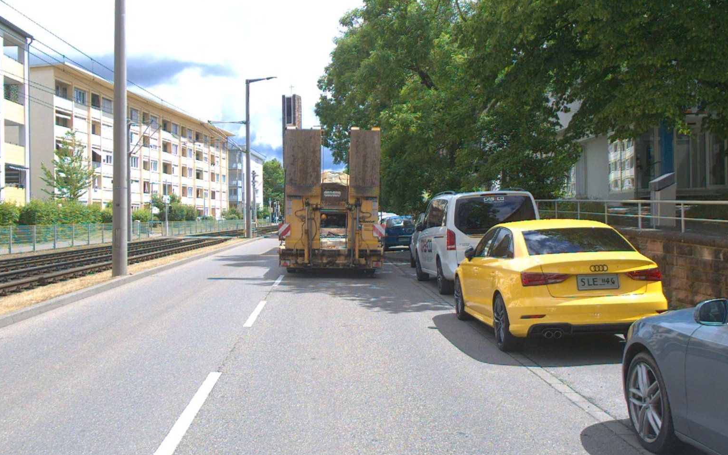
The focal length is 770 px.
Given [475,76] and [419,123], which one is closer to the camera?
[475,76]

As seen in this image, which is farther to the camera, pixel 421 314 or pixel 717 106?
pixel 717 106

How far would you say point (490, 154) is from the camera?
23.4 metres

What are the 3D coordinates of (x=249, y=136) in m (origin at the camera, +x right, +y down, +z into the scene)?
(-7.22, -5.45, 48.26)

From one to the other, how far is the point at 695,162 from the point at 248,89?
90.8ft

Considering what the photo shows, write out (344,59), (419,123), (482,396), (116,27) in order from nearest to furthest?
1. (482,396)
2. (116,27)
3. (419,123)
4. (344,59)

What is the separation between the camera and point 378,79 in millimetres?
23837

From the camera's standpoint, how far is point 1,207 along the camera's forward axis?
41213 mm

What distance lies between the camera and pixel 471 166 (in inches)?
1040

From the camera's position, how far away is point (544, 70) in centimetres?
1915

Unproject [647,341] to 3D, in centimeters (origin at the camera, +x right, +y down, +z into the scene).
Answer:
(189, 72, 525)

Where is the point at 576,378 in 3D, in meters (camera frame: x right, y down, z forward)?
(2.01, 1.35, 7.40)

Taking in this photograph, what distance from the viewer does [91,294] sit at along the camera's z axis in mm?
13776

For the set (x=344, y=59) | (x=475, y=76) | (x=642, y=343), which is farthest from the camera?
(x=344, y=59)

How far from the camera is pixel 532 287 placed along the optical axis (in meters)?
8.29

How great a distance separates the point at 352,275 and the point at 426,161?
305 inches

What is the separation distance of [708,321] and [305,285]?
41.9 feet

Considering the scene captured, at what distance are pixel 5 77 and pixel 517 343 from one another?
4995 centimetres

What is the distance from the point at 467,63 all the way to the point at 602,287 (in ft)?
44.8

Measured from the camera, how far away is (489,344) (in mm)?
9299

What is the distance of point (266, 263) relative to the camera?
24.1m

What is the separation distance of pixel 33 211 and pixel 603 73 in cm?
3795

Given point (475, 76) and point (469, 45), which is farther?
point (475, 76)
